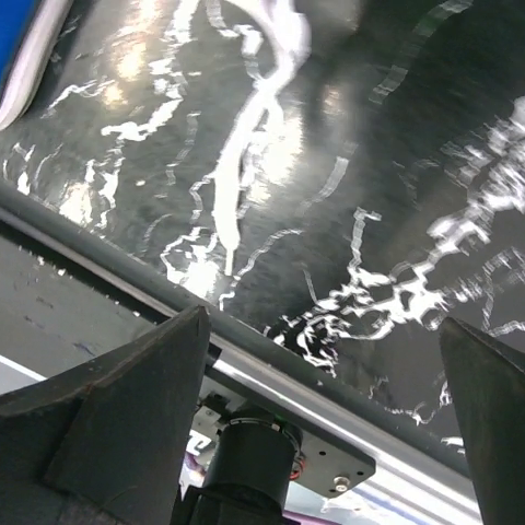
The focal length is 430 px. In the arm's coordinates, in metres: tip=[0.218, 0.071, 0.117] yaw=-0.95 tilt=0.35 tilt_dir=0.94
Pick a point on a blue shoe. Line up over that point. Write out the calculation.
Blue shoe: at (12, 32)
Where the gripper would land: (343, 202)
Offset right in the image ≈ -0.143 m
Offset up in the image ≈ 0.087 m
Image right, in the arm's axes = (cos(yaw), sin(yaw)) = (cos(-0.95), sin(-0.95)) = (0.582, -0.813)
Image up, in the arm's axes = (-sin(yaw), cos(yaw)) = (0.813, 0.582)
Move = offset right · image right + offset up · image up = -0.143 · (0.582, -0.813) + 0.087 · (0.813, 0.582) = (-0.012, 0.167) m
New position = tip + move = (0.218, 0.071) + (-0.012, 0.167) = (0.206, 0.238) m
Distance to move = √((-0.012)² + 0.167²) = 0.167 m
Lined up before moving (within 0.02 m)? 0.167 ≥ 0.02, so no
